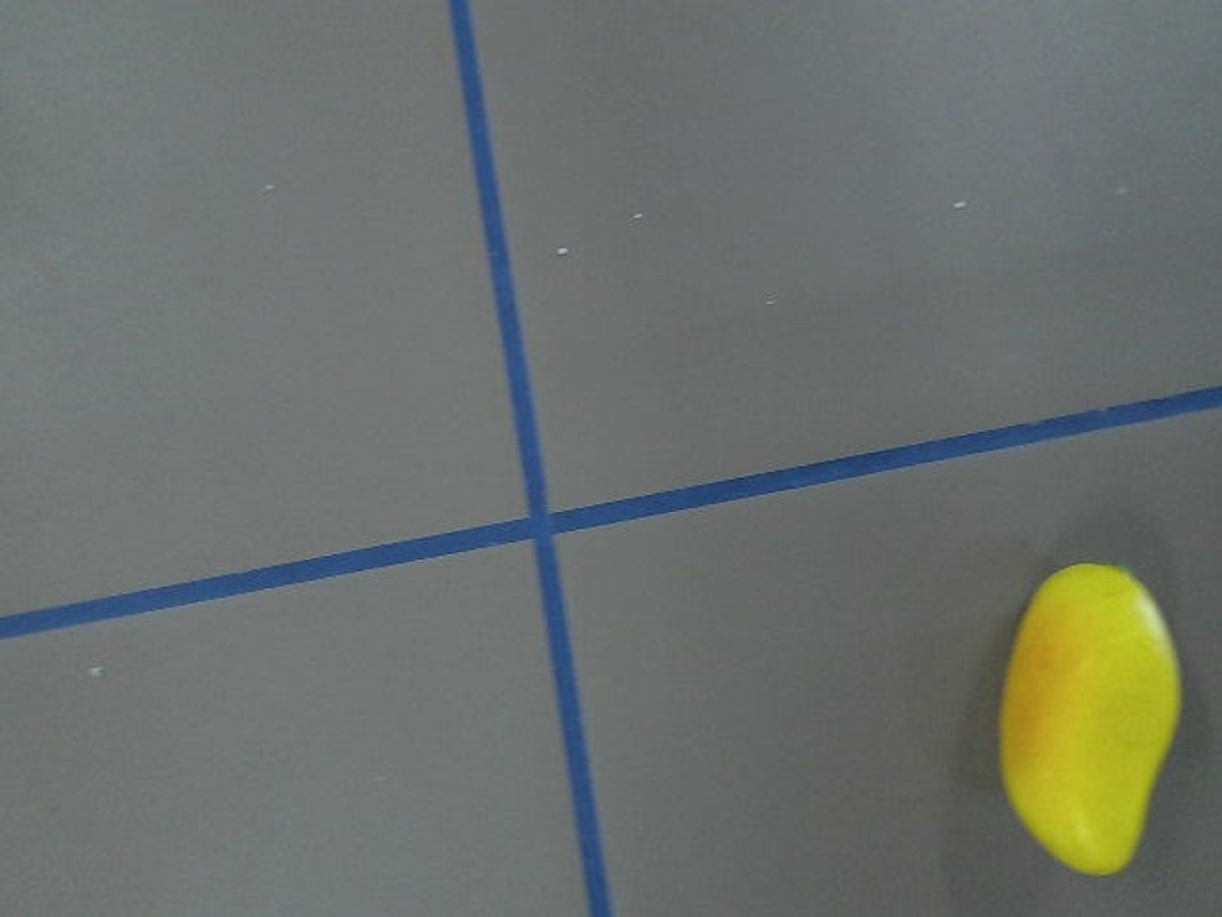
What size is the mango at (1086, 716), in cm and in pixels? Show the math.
Physical size: about 12.3 cm
Opposite edges: (1052, 855), (1124, 569)
Size in the image = sqrt((1124 - 1052)^2 + (855 - 569)^2) = 295 px
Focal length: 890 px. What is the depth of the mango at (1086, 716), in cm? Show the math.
Distance from the camera = focal length * physical size / size in the image = 890 * 12.3 / 295 = 37.1 cm
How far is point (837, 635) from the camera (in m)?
0.398
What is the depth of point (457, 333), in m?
0.413
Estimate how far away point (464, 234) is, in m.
0.415
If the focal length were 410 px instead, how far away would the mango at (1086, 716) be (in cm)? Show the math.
Distance from the camera = focal length * physical size / size in the image = 410 * 12.3 / 295 = 17.1 cm
